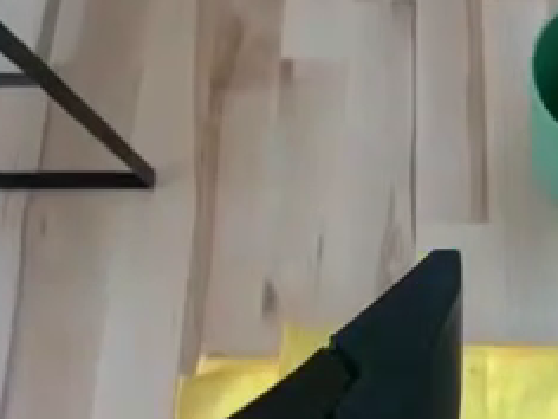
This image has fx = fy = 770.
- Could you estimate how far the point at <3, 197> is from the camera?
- 512 millimetres.
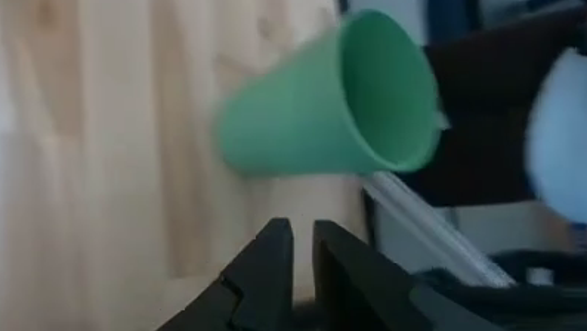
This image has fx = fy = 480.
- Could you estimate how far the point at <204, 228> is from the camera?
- 306 millimetres.
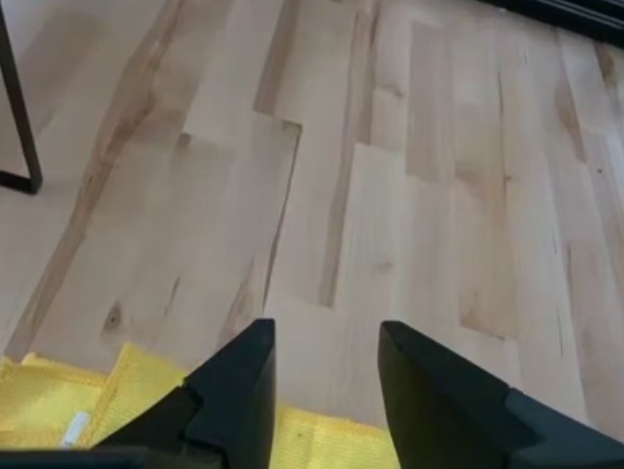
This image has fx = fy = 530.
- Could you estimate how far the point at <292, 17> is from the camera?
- 512 millimetres.
